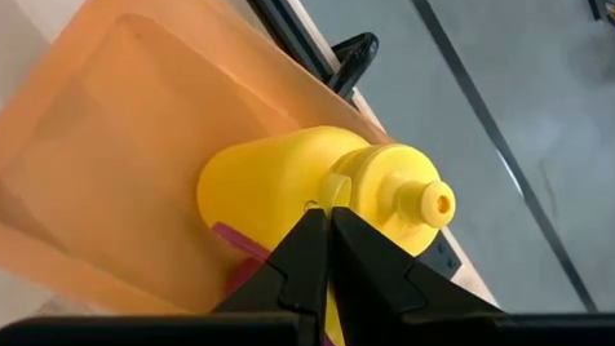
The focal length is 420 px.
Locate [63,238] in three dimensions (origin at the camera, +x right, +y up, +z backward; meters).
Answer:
(-0.157, -0.042, -0.267)

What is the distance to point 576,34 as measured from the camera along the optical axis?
2.162 m

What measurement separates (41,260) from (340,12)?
1.349 metres

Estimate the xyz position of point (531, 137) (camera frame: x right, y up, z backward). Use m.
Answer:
(1.025, 0.164, -1.943)

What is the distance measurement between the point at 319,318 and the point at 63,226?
0.261m

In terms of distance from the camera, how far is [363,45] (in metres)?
0.356

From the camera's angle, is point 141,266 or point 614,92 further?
point 614,92

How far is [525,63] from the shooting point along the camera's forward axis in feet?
6.364

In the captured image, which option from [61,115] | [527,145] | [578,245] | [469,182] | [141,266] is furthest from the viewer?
[578,245]

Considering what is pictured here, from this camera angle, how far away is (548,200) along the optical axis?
6.539 ft

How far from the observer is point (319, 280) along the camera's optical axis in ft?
0.227

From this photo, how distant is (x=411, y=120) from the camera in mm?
1581

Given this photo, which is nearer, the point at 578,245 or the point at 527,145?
the point at 527,145

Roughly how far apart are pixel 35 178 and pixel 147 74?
10.0 centimetres

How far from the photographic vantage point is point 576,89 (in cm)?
214.0

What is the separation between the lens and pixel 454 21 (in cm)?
171.4

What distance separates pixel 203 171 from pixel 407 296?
0.848 ft
